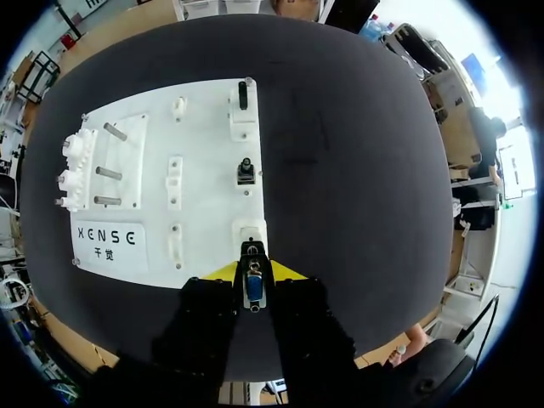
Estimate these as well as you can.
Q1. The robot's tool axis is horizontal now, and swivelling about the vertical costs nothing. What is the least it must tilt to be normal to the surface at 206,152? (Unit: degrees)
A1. 90

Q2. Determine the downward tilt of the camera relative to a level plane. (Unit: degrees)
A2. 80

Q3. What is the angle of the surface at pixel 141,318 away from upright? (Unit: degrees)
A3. 90

